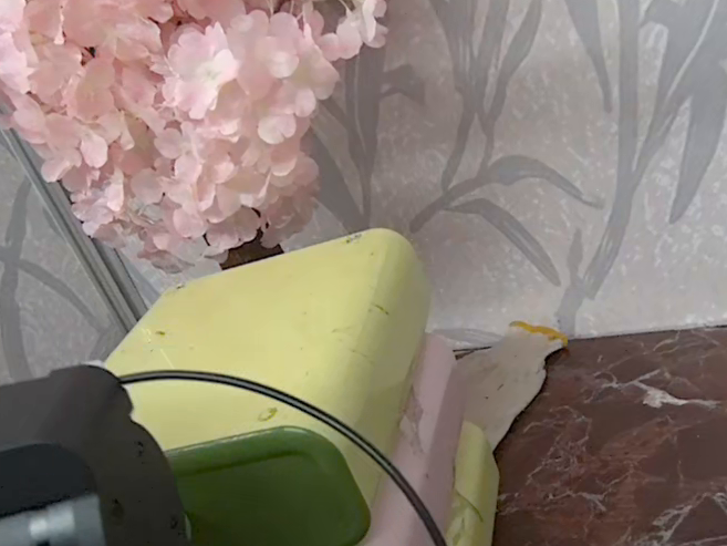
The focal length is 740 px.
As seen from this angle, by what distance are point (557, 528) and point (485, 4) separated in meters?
0.428

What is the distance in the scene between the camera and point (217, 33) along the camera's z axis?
45.4 cm

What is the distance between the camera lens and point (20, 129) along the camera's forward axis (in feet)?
1.784

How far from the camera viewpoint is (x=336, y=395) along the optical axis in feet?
1.176

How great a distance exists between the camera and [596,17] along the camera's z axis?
2.084 feet

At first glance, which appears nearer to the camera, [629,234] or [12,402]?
[12,402]

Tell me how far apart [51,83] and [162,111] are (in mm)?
64

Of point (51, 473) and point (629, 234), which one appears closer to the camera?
point (51, 473)

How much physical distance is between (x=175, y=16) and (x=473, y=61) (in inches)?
11.82

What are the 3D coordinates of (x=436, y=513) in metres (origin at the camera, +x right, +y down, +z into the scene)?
(0.045, 0.133, 0.432)

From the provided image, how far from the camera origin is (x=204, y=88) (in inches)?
17.98

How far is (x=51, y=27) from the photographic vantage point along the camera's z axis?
482 millimetres

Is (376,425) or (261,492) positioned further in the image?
(376,425)

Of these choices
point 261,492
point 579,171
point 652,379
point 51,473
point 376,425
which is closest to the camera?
point 51,473

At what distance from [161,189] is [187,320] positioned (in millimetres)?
123

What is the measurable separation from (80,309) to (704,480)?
815 mm

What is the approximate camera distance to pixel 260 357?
40.6cm

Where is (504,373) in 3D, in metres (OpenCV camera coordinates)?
(0.142, 0.094, 0.717)

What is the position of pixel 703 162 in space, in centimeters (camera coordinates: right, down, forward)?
(30.8, -9.3, 63.9)

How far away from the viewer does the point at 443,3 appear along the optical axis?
0.696 m

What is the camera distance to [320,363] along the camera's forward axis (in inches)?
14.83

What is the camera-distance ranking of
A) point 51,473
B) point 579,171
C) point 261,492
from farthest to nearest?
1. point 579,171
2. point 261,492
3. point 51,473

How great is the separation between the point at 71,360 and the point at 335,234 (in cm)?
39.4
